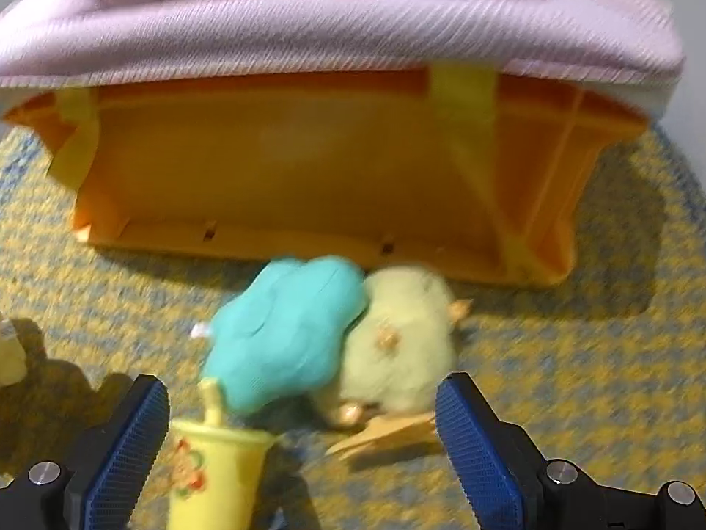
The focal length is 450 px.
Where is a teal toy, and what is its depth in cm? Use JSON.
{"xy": [280, 336], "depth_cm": 16.8}
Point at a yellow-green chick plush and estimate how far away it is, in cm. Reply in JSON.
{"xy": [398, 353], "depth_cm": 16.7}
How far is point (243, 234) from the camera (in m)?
0.24
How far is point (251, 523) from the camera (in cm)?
16.9
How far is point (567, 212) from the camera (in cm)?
18.6
